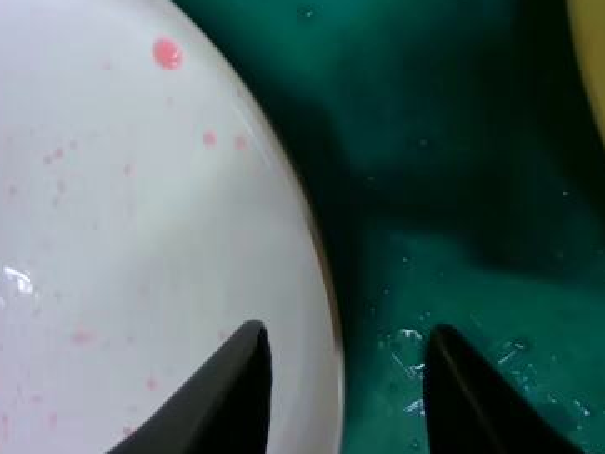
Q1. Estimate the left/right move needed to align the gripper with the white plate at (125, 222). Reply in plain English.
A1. The arm's lateral step to align the jaws with the white plate at (125, 222) is 55 millimetres left.

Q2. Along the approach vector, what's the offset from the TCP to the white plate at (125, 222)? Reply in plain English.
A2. Only counting the approach direction, the white plate at (125, 222) is forward of the fingertip plane by 43 millimetres.

